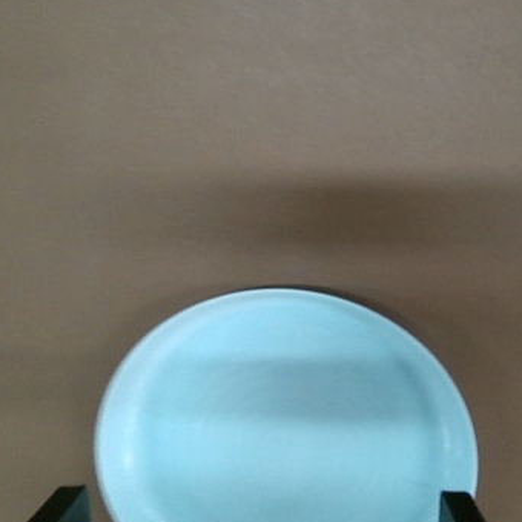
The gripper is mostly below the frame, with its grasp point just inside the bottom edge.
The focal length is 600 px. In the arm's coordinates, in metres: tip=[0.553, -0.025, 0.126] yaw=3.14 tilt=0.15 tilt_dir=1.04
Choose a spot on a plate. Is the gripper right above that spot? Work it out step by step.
Plate: pixel (283, 436)
Spot straight below the gripper: (303, 349)
Error right in the image ~ -0.012 m
Error up in the image ~ -0.048 m
Image right, in the arm's axes = (cos(yaw), sin(yaw)) = (cos(3.14), sin(3.14)) = (-1.000, 0.002)
Image up, in the arm's axes = (-sin(yaw), cos(yaw)) = (-0.002, -1.000)
Move = error right * image right + error up * image up = -0.012 * (-1.000, 0.002) + (-0.048) * (-0.002, -1.000) = (0.012, 0.048) m
Goal = tip + move = (0.553, -0.025) + (0.012, 0.048) = (0.565, 0.023) m
Length of the move = sqrt(0.012**2 + 0.048**2) = 0.049 m
Lined up (within 0.02 m)? 0.049 >= 0.02, so no
